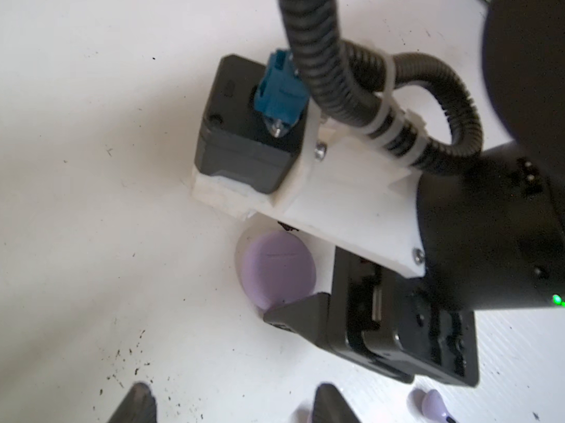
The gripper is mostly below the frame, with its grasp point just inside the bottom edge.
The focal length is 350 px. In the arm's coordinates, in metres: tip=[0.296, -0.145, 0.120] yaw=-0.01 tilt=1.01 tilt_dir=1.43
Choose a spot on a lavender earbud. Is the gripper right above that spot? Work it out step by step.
Lavender earbud: at (432, 406)
Spot straight below the gripper: (188, 414)
Gap right in the picture ≈ 0.147 m
Gap up in the picture ≈ 0.003 m
Picture right, in the arm's axes = (cos(yaw), sin(yaw)) = (cos(-0.01), sin(-0.01)) = (1.000, -0.010)
Picture up, in the arm's axes = (-sin(yaw), cos(yaw)) = (0.010, 1.000)
Move = gap right · picture right + gap up · picture up = 0.147 · (1.000, -0.010) + 0.003 · (0.010, 1.000) = (0.147, 0.002) m
New position = tip + move = (0.296, -0.145) + (0.147, 0.002) = (0.443, -0.143) m
Length of the move = √(0.147² + 0.002²) = 0.147 m
Lined up (within 0.02 m)? 0.147 ≥ 0.02, so no
